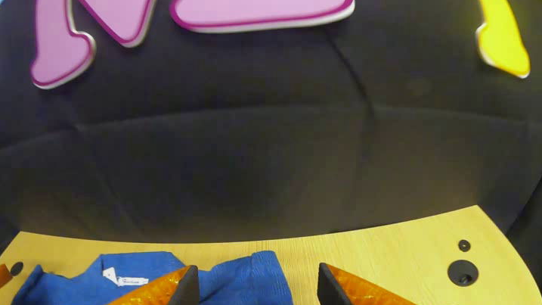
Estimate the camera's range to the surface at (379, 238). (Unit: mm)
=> around 334mm
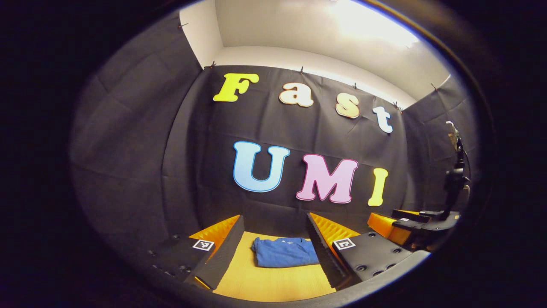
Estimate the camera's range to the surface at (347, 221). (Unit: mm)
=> around 697mm
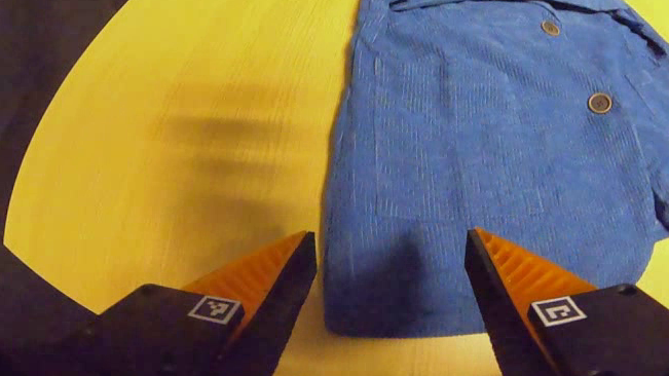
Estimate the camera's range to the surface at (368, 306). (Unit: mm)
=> around 192mm
